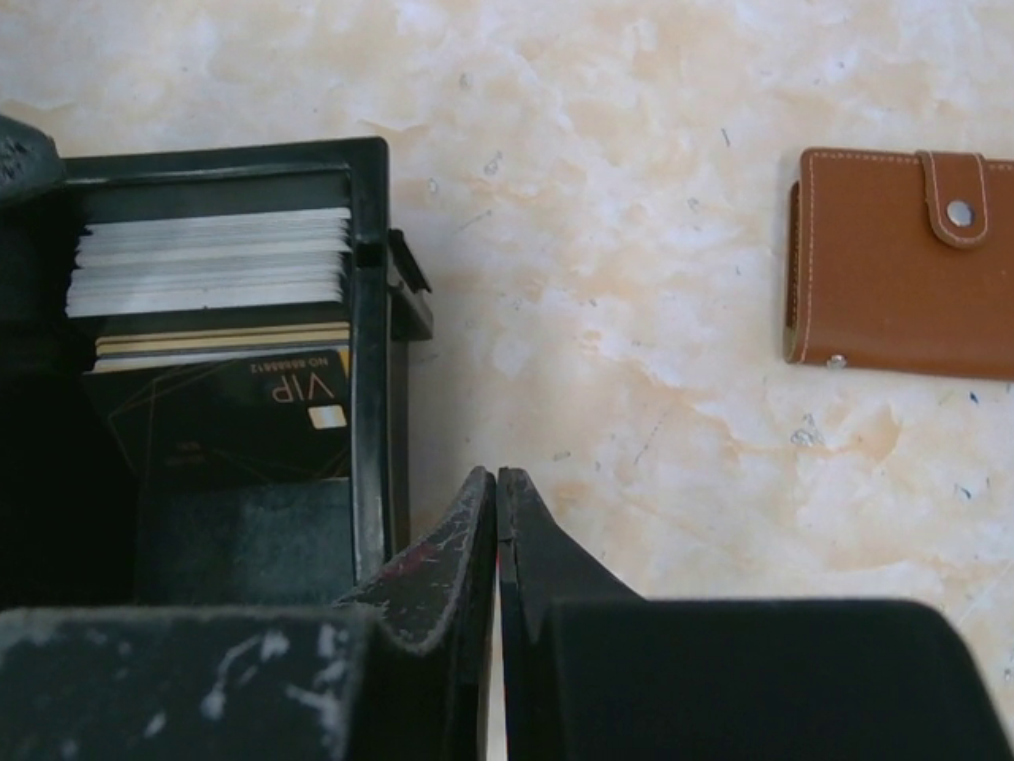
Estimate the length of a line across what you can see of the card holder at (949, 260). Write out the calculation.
Actual span: about 7.9 cm
Edge pixels: (944, 374), (961, 155)
Span in pixels = sqrt((961 - 944)^2 + (374 - 155)^2) = 220 px
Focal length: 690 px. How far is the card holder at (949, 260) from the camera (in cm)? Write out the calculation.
Depth = focal length * actual span / span in pixels = 690 * 7.9 / 220 = 24.8 cm
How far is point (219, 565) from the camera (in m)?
0.244
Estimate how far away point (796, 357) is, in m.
0.239
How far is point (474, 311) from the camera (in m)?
0.258
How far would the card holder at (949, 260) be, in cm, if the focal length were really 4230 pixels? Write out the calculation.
Depth = focal length * actual span / span in pixels = 4230 * 7.9 / 220 = 151.9 cm
